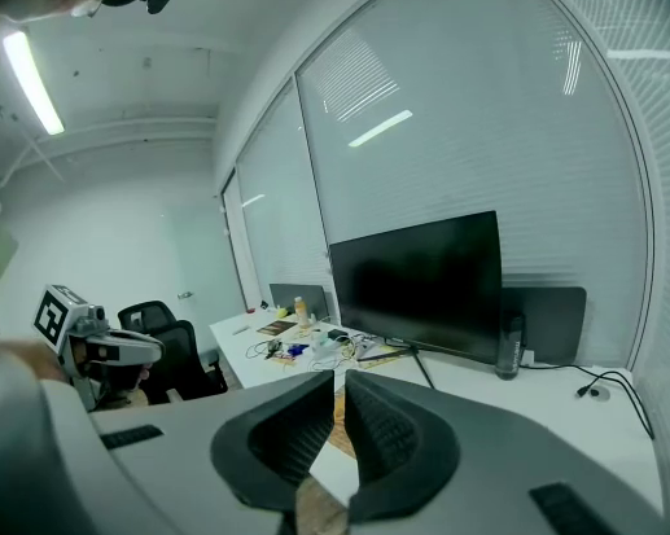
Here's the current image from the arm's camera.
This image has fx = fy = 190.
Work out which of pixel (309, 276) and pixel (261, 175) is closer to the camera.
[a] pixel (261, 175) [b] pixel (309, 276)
b
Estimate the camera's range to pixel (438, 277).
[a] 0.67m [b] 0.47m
b
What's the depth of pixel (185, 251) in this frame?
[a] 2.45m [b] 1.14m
a
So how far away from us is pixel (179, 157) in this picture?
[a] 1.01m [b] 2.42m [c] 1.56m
b
